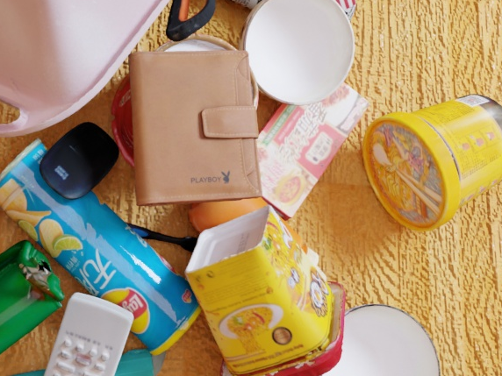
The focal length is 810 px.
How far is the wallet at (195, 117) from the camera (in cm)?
68.2
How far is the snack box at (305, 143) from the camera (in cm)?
81.5
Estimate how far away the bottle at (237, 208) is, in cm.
76.8
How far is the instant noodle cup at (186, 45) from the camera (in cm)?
75.8
